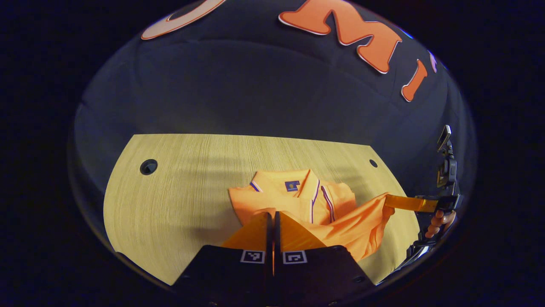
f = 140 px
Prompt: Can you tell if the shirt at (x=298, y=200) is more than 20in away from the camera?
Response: no

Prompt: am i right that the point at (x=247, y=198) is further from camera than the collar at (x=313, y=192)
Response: no

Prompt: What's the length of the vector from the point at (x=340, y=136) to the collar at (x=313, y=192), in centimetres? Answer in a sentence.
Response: The straight-line distance between the point at (x=340, y=136) and the collar at (x=313, y=192) is 35.9cm.

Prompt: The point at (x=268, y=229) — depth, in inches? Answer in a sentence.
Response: Relative to the camera, the point at (x=268, y=229) sits at a depth of 4.0in.

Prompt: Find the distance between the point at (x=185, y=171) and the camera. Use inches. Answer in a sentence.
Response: The z-distance from the camera to the point at (x=185, y=171) is 11.7in.

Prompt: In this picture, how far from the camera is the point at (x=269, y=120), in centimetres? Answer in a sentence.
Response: Seen from the camera, the point at (x=269, y=120) lies at a depth of 41.3cm.

